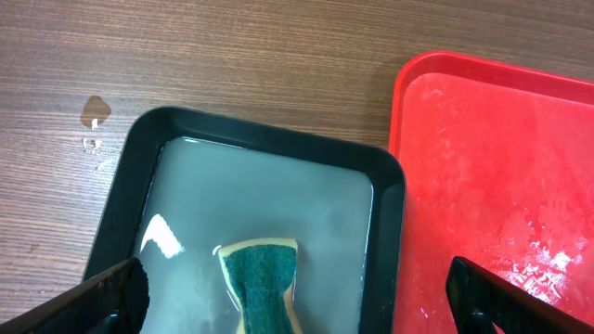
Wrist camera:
In the photo, the green-topped sponge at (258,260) is found to the left of the gripper.
Ignoring sideways offset, the green-topped sponge is ahead of the fingertips along the gripper's pointing direction by 8 cm.
